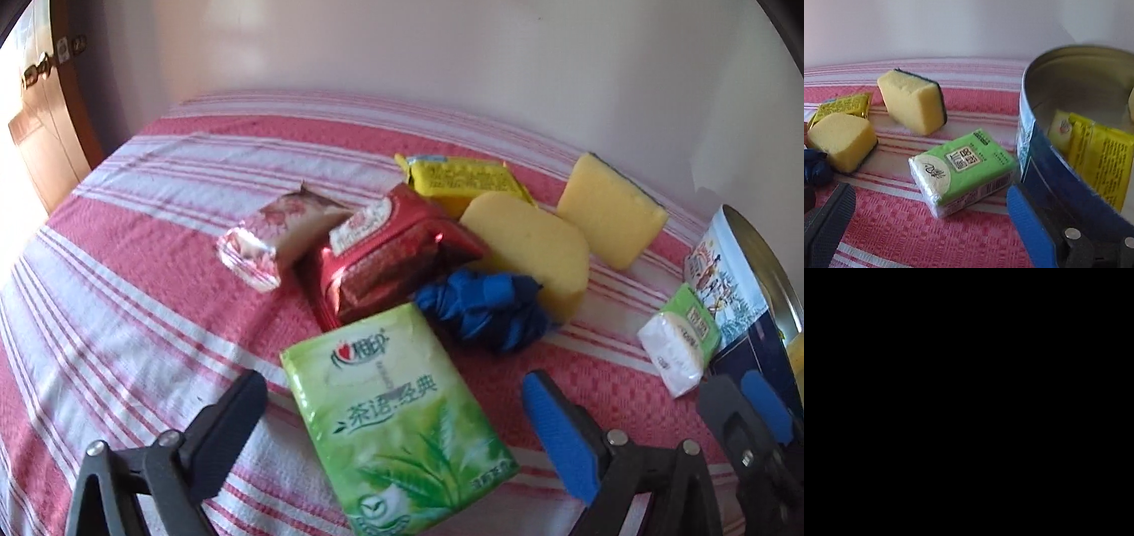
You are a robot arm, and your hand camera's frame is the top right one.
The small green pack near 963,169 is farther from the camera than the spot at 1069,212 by 3.9 centimeters.
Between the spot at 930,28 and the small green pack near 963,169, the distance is 27.9 centimeters.
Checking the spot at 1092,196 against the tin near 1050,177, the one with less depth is the spot at 1092,196.
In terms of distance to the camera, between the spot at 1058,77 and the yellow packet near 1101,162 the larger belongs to the spot at 1058,77.
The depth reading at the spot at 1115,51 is 22.5 centimeters.
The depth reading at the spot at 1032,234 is 8.7 centimeters.
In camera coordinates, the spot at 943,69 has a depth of 32.3 centimeters.
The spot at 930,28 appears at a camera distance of 34.1 centimeters.
